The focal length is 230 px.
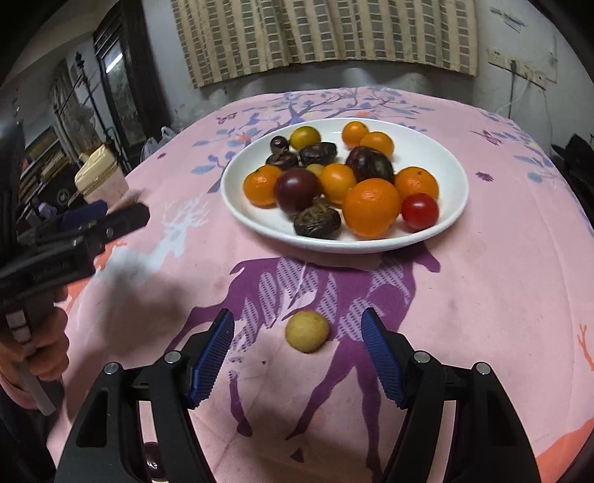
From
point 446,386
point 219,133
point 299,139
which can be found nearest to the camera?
point 446,386

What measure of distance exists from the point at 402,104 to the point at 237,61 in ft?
3.092

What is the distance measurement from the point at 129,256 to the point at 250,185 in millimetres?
177

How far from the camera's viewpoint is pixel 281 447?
0.311 feet

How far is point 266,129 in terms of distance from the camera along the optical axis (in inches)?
15.42

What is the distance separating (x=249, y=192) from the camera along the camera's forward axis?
0.206m

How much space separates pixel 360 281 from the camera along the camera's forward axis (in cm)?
15.8

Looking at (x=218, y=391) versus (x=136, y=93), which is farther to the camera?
(x=136, y=93)

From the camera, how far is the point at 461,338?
11.3 cm

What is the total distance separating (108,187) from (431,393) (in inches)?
16.41

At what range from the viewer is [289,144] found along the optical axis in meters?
0.271

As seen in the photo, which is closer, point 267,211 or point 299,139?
point 267,211

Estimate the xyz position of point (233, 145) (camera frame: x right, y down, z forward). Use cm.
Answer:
(-11.7, -19.4, 36.8)

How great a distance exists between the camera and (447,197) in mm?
177

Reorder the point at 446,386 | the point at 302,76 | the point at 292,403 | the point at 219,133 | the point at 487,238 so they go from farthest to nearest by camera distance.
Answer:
the point at 302,76 → the point at 219,133 → the point at 487,238 → the point at 292,403 → the point at 446,386

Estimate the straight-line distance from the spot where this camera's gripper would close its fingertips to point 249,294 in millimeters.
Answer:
55

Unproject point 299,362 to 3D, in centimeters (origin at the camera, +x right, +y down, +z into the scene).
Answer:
(0.0, 6.8, 13.0)

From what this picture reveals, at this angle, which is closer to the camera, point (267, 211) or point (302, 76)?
point (267, 211)

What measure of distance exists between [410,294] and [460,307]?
0.131 feet

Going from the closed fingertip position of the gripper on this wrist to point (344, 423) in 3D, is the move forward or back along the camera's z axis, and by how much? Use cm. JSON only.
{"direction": "back", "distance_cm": 2.9}

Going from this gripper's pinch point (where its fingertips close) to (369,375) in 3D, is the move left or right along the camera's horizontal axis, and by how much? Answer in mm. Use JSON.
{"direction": "right", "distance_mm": 41}

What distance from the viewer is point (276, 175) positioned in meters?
0.202

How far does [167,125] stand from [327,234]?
1718 mm

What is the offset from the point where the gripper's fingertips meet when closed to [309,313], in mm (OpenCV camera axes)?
(5, -1, 1)

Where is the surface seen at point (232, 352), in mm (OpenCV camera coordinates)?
(-45, 67, 141)

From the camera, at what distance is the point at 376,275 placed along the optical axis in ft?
0.518

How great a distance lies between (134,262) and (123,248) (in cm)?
4.9
